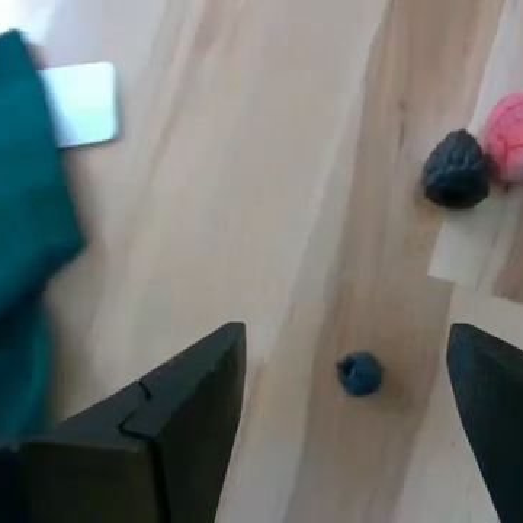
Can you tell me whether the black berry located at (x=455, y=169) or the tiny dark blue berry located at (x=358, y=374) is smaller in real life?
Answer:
tiny dark blue berry
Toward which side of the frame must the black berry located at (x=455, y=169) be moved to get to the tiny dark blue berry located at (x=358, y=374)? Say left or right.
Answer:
left
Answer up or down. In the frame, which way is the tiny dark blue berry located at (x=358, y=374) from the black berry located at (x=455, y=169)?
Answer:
down
